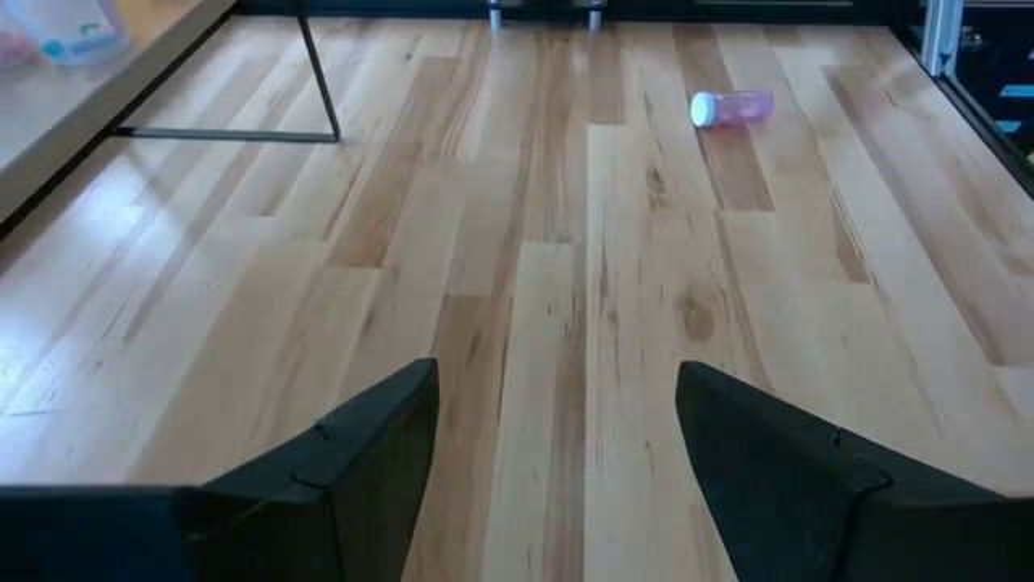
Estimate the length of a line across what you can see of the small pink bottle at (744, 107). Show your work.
Physical span ≈ 7.2 cm
Endpoints: (690, 110), (774, 106)
Apparent span = √((774 − 690)² + (110 − 106)²) = 84 px
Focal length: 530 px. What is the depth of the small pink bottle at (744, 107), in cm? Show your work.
Distance = focal length × physical span ÷ apparent span = 530 × 7.2 ÷ 84 = 45.4 cm
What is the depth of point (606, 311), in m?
0.312
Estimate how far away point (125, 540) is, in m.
0.034
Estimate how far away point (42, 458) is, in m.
0.259
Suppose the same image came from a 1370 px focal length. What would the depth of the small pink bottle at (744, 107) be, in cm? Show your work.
Distance = focal length × physical span ÷ apparent span = 1370 × 7.2 ÷ 84 = 117.4 cm
